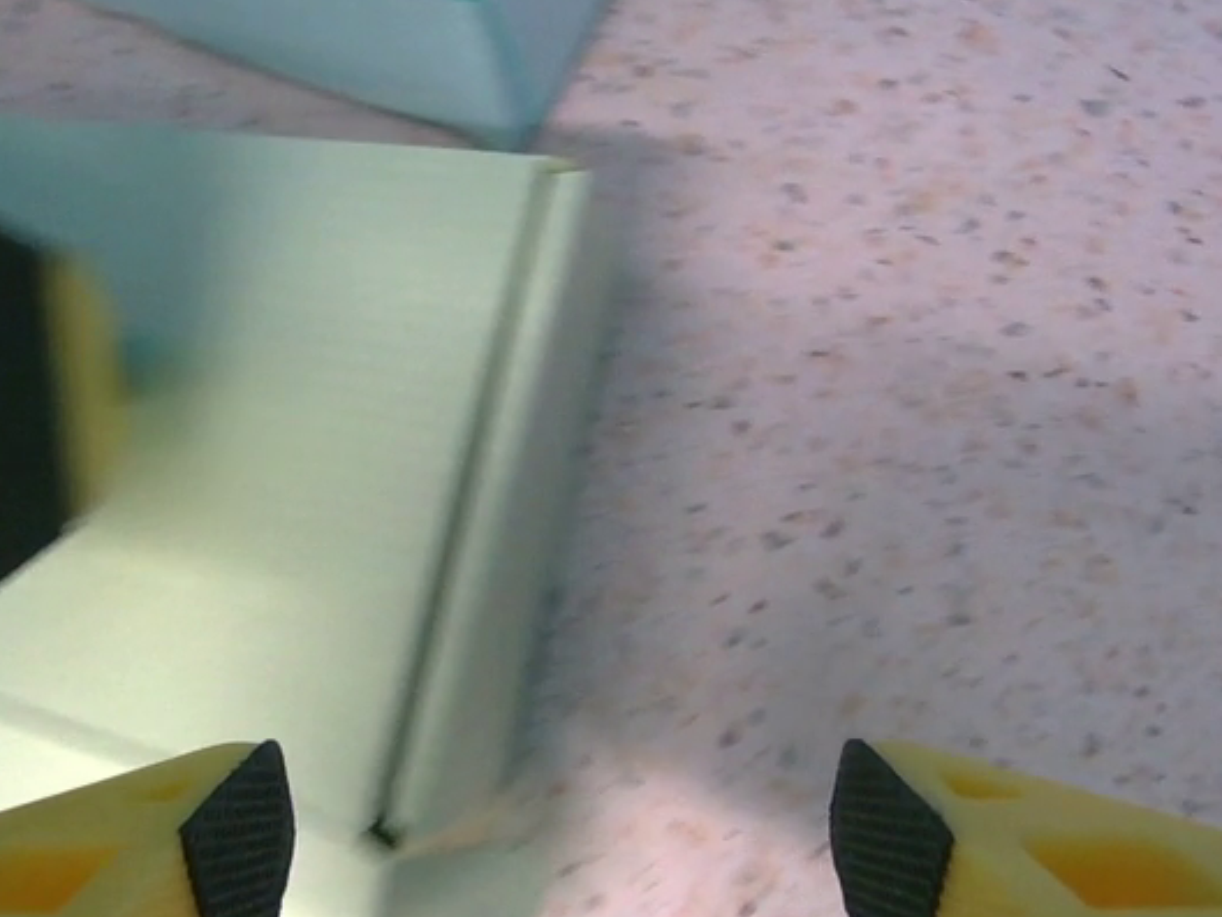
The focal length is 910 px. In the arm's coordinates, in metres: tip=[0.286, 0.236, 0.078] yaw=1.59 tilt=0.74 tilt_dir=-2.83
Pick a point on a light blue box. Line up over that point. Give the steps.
Light blue box: at (438, 3)
Where the gripper would land: (658, 743)
Gap right in the image: about -0.026 m
Gap up in the image: about 0.121 m
Image right, in the arm's axes = (cos(yaw), sin(yaw)) = (cos(1.59), sin(1.59)) = (-0.019, 1.000)
Image up, in the arm's axes = (-sin(yaw), cos(yaw)) = (-1.000, -0.019)
Move = gap right * image right + gap up * image up = -0.026 * (-0.019, 1.000) + 0.121 * (-1.000, -0.019) = (-0.121, -0.028) m
New position = tip + move = (0.286, 0.236) + (-0.121, -0.028) = (0.165, 0.208) m
Length of the move = sqrt((-0.121)^2 + (-0.028)^2) = 0.124 m
Lined up to begin with (within 0.02 m)? 0.124 >= 0.02, so no
